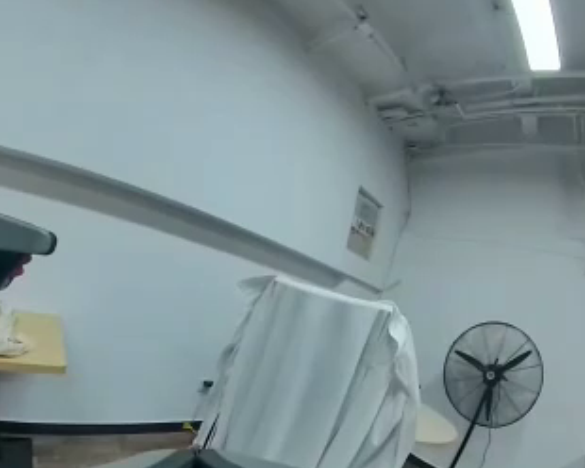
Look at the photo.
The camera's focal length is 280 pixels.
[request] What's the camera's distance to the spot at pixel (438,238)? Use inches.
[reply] 115 in
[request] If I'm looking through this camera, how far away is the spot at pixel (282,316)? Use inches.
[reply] 24 in
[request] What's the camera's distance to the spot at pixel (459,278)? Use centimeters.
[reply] 267 cm
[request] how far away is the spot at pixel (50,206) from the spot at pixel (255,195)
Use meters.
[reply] 1.18 m
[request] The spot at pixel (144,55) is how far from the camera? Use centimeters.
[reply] 134 cm
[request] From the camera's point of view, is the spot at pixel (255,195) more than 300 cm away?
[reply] no
